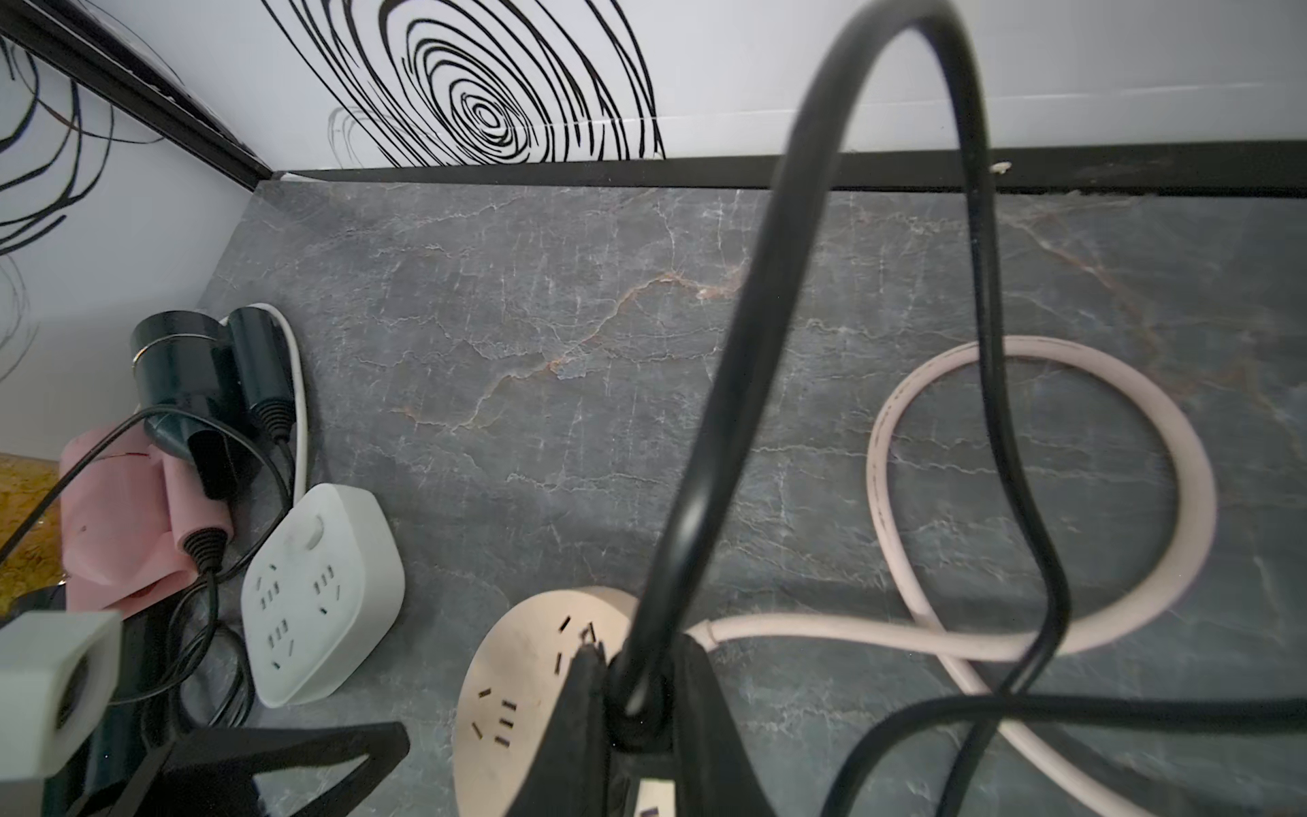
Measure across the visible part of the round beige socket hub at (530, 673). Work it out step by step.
Real size ~ 9.8 cm
Edge pixels: (455, 782), (591, 587)
Size in pixels = sqrt((591 - 455)**2 + (782 - 587)**2) = 238 px
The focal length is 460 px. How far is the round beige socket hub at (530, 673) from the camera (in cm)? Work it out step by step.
Distance from the camera = focal length * real size / size in pixels = 460 * 9.8 / 238 = 18.9 cm
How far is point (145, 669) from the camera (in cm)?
32.9
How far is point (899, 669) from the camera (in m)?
0.166
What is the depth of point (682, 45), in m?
0.242
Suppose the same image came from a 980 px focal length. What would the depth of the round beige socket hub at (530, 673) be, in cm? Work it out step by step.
Distance from the camera = focal length * real size / size in pixels = 980 * 9.8 / 238 = 40.4 cm
